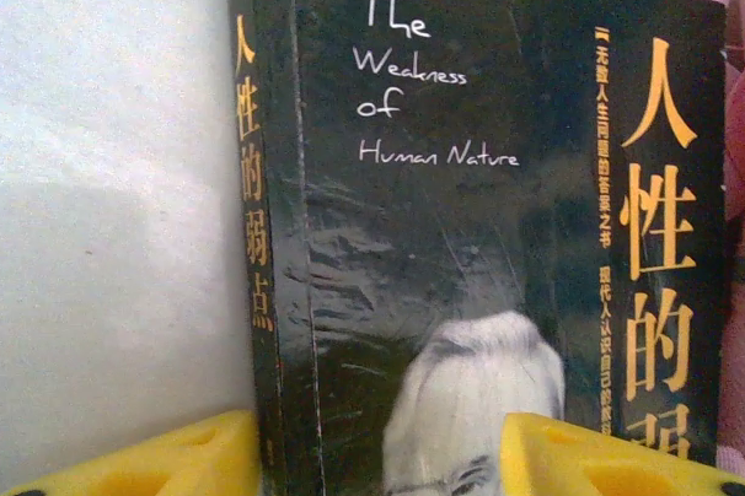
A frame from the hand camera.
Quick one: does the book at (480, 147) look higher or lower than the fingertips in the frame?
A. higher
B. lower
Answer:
A. higher
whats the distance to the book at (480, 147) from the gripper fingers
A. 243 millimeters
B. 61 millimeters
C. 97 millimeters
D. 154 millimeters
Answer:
B. 61 millimeters
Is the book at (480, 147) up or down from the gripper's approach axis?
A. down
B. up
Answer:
B. up
